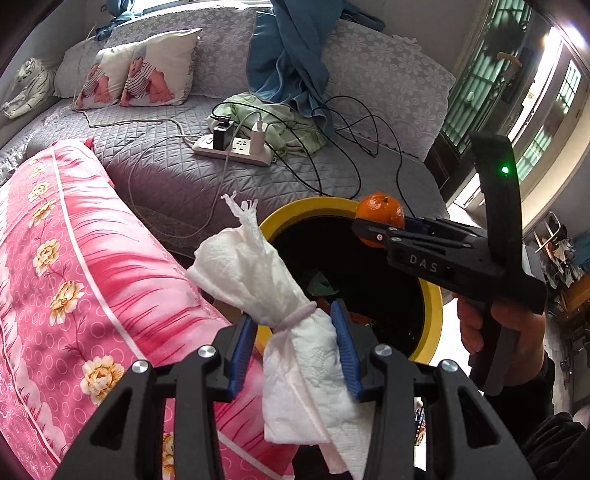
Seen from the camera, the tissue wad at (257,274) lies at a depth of 11.0 cm.
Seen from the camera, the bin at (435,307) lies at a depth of 26.4 cm.
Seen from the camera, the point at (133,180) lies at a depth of 46.2 cm.
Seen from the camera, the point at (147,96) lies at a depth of 67.1 cm.
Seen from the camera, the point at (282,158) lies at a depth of 55.5 cm.
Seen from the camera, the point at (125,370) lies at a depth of 11.9 cm.
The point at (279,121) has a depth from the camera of 56.8 cm.
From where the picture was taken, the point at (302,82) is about 65.4 cm away.
